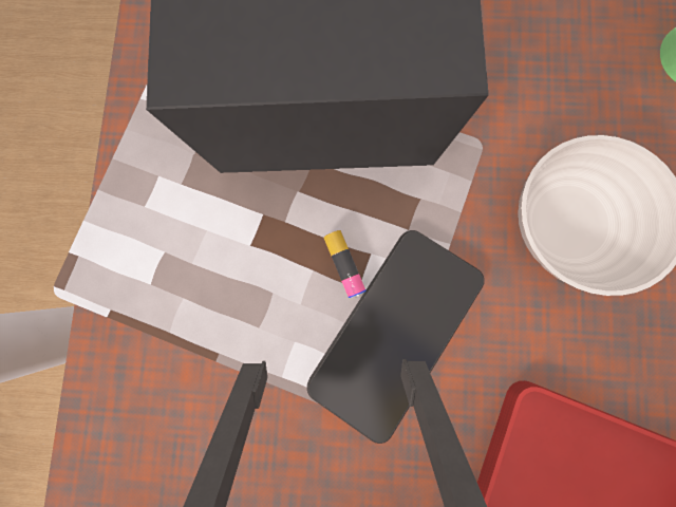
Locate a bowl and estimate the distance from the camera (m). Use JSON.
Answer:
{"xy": [601, 216], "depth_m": 0.204}

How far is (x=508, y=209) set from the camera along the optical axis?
21.0 cm

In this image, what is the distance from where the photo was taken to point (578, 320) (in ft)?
0.659

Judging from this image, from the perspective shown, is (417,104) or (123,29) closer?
(417,104)

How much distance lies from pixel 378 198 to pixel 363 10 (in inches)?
4.43

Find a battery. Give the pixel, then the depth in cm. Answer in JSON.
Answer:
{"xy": [344, 264], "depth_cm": 19.4}

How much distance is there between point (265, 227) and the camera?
21.2 centimetres

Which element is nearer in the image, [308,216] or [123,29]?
[308,216]

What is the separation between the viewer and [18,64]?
973 mm

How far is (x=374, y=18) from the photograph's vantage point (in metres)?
0.136

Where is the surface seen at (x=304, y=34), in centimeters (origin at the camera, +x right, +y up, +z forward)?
(-1.7, 11.3, 13.6)

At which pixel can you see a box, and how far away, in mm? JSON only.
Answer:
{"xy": [316, 80], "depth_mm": 134}

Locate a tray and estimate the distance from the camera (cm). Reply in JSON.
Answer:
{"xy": [573, 456], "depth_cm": 18.9}

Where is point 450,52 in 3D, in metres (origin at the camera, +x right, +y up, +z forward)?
(0.057, 0.101, 0.133)

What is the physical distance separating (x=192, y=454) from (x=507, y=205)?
0.308 metres

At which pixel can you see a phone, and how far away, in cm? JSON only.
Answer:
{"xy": [392, 332], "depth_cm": 19.4}

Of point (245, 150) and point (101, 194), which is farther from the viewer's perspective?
point (101, 194)

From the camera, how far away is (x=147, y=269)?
0.211m

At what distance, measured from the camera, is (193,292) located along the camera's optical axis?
0.684 feet

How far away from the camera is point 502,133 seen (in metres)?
0.216

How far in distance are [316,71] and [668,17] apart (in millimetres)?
319

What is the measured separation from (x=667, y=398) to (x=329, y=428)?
0.249m
